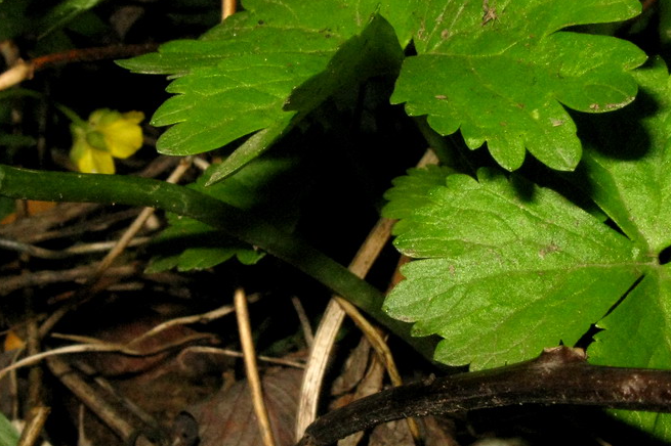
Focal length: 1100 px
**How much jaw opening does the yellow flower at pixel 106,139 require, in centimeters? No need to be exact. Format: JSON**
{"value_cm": 2}

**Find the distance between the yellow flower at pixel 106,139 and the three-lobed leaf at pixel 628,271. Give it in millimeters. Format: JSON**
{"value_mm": 135}

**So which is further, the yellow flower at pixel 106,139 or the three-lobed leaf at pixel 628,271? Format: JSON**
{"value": "yellow flower"}

